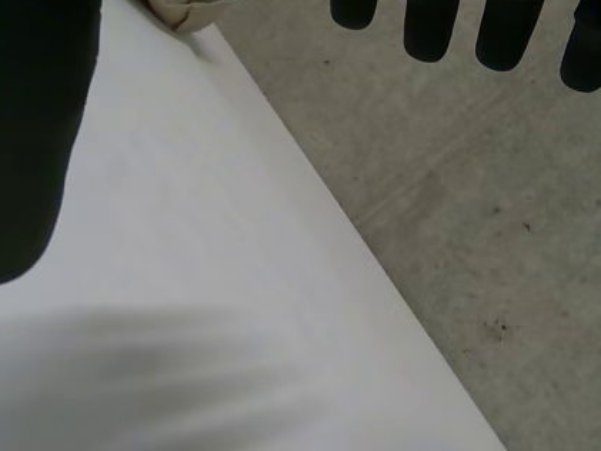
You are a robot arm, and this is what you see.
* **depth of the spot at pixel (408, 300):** 0.682 meters
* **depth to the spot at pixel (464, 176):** 0.668 meters
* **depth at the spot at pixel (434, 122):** 0.695 meters
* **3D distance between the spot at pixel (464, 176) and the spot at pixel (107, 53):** 0.411 meters
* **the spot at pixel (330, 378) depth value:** 0.387 meters
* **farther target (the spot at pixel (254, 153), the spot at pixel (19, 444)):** the spot at pixel (254, 153)
